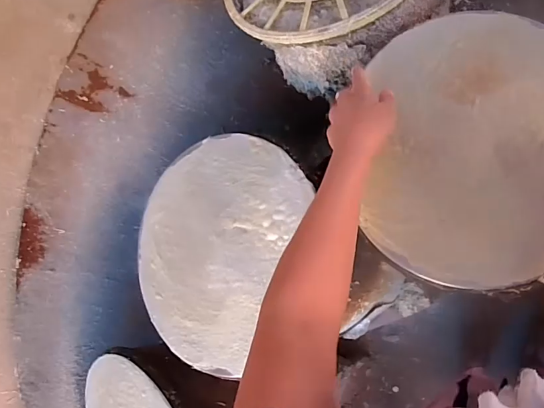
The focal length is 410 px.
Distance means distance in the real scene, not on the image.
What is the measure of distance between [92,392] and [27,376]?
0.184 metres

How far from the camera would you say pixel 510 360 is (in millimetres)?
1046

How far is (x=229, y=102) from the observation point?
3.573 feet

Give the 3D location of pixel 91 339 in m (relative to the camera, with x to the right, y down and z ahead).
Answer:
(-0.476, 0.322, 0.925)

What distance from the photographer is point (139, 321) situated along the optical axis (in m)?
1.021

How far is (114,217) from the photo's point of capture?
95.2cm

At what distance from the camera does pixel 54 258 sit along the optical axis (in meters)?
0.847

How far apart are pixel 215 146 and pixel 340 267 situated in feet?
1.130

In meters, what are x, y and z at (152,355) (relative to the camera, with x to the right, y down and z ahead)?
(-0.250, 0.288, 0.747)

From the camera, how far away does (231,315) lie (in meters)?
0.590

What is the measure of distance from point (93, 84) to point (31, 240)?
357mm

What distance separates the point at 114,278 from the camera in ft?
3.205

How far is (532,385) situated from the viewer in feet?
0.901

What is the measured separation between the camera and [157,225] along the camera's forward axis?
2.301ft

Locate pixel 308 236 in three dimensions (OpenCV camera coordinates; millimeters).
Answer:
(36, 32, 394)
